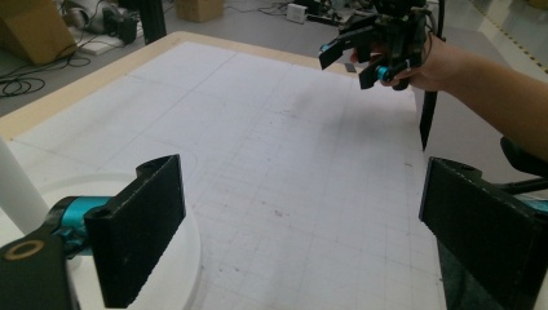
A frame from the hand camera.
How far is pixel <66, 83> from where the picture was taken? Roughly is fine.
165 cm.
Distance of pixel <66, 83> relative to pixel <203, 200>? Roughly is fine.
It's about 185 cm.
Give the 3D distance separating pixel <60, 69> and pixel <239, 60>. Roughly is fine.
Approximately 179 cm.
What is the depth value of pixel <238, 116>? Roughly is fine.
Somewhere near 43 cm.
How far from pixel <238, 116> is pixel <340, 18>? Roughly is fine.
Looks like 337 cm.
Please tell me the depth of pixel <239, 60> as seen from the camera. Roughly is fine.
59 cm.
